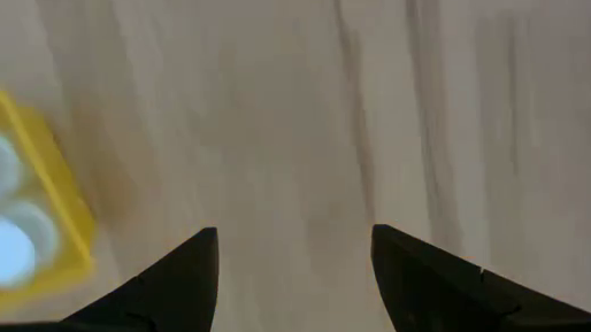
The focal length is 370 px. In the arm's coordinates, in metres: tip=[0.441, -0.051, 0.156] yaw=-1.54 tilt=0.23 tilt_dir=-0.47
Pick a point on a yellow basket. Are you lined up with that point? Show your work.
Yellow basket: at (56, 278)
Where the gripper would land: (249, 167)
Gap right in the image ≈ -0.116 m
Gap up in the image ≈ -0.056 m
Image right, in the arm's axes = (cos(yaw), sin(yaw)) = (cos(-1.54), sin(-1.54)) = (0.031, -1.000)
Image up, in the arm's axes = (-sin(yaw), cos(yaw)) = (1.000, 0.031)
Move = gap right × image right + gap up × image up = -0.116 × (0.031, -1.000) + (-0.056) × (1.000, 0.031) = (-0.060, 0.114) m
New position = tip + move = (0.441, -0.051) + (-0.060, 0.114) = (0.381, 0.063) m
Length of the move = √((-0.060)² + 0.114²) = 0.129 m
Lined up (within 0.02 m)? 0.129 ≥ 0.02, so no
